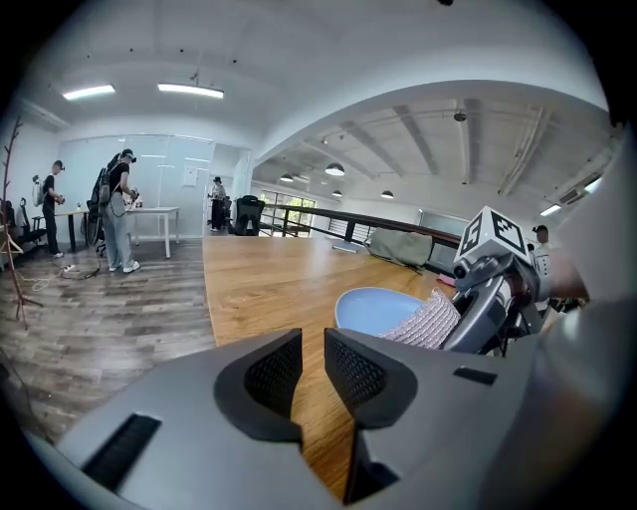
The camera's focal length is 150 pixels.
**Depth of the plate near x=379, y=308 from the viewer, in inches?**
11.7 in

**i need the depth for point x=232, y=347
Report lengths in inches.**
2.9 in

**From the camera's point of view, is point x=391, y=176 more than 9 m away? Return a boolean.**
false

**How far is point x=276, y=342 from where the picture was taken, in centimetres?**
8.4 cm

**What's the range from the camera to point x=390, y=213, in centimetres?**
526.9 cm

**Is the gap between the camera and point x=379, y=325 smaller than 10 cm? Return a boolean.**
false

